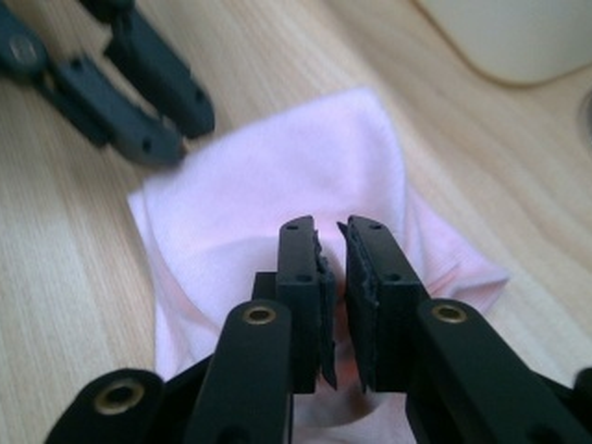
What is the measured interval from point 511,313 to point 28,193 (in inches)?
6.68

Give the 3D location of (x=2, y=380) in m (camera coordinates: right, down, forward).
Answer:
(-0.085, 0.046, 0.116)

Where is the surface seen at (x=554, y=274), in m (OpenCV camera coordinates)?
(0.088, 0.018, 0.136)

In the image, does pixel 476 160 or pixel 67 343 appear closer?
pixel 67 343

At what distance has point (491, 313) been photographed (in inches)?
4.89

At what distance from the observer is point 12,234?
5.32 inches

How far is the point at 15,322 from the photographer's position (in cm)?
12.3

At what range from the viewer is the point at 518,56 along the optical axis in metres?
0.154

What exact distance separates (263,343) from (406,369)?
0.093 feet

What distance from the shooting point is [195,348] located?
99 mm

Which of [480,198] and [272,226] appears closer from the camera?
[272,226]

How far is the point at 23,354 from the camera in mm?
119

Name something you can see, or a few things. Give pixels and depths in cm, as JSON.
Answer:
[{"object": "cloth", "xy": [276, 195], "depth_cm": 11.2}]

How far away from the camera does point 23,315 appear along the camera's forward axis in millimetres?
124

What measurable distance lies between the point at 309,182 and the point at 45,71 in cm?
7.6

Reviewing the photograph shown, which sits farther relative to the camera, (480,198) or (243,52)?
(243,52)

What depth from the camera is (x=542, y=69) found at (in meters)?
0.157

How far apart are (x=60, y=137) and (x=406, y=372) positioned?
0.148 m
